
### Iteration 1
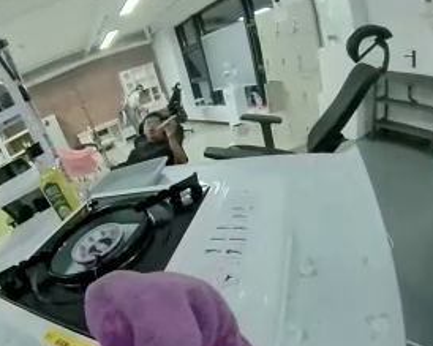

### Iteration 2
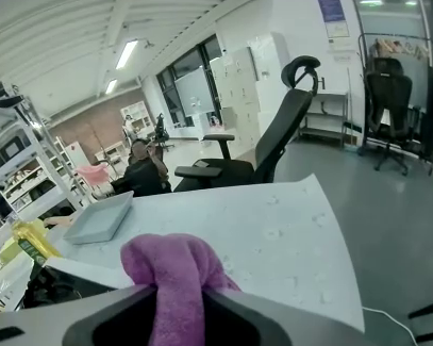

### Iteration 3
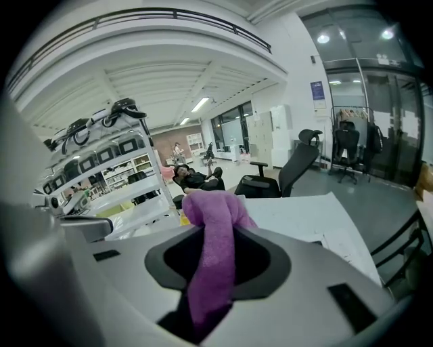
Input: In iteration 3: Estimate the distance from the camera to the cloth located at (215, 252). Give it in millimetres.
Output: 73mm.
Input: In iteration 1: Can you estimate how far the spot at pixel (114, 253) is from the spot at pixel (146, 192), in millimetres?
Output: That's roughly 138mm.

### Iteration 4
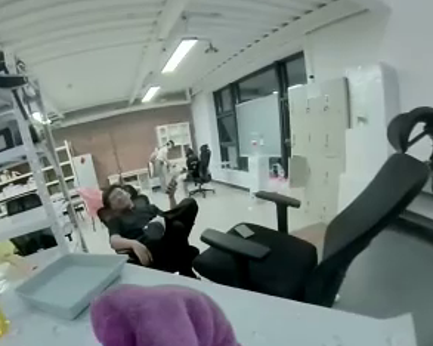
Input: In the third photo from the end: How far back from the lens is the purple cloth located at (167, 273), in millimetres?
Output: Roughly 75mm.
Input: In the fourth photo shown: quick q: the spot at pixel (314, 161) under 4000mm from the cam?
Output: Yes
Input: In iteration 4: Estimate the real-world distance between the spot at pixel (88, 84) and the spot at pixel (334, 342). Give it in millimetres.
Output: Estimated: 5106mm.
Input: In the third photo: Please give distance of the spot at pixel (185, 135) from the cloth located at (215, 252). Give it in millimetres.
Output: It comes to 5785mm.
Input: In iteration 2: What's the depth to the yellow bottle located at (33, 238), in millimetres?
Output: Maybe 177mm.
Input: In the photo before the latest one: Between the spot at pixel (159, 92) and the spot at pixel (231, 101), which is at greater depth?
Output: The spot at pixel (231, 101), it's more distant.
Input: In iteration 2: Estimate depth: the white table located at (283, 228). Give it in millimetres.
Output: The depth is 237mm.
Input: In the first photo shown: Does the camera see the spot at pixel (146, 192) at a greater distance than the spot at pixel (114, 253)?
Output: Yes
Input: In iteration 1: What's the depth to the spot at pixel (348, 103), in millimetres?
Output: About 798mm.
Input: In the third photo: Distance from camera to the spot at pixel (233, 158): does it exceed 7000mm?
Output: No
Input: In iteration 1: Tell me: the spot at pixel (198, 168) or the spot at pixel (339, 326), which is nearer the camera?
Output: The spot at pixel (339, 326) is nearer.
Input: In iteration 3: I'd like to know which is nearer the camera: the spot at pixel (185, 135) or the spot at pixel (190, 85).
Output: the spot at pixel (190, 85)
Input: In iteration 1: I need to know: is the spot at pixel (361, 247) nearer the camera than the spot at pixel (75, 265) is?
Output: No
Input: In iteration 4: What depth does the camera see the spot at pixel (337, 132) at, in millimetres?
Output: I'd estimate 2598mm.
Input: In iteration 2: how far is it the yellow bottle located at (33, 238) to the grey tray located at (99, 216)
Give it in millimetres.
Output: About 212mm apart.
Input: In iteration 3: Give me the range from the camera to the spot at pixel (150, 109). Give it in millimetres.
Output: Close to 2678mm.
